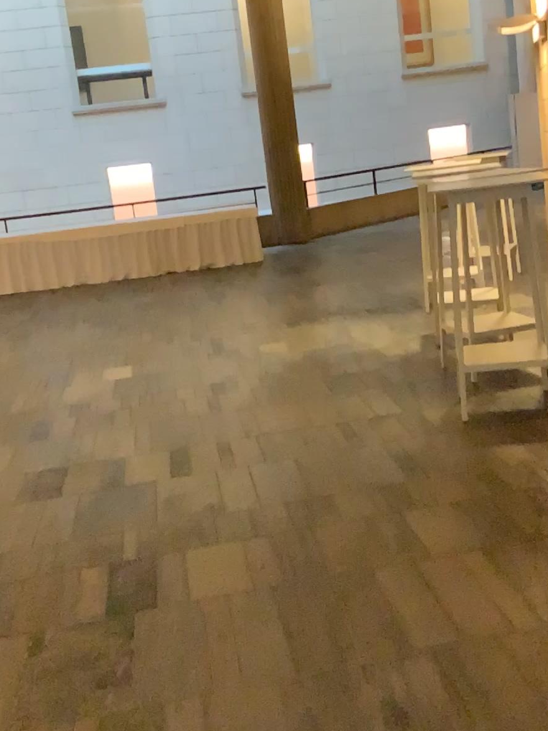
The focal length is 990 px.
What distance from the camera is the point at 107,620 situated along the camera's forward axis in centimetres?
336

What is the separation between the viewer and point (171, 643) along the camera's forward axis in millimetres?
3140

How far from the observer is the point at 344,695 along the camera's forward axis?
2.73 metres

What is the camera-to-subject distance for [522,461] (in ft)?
14.2

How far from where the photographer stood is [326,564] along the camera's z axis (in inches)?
141

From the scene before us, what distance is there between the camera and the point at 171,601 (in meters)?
3.43

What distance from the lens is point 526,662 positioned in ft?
9.07

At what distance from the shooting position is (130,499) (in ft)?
14.8
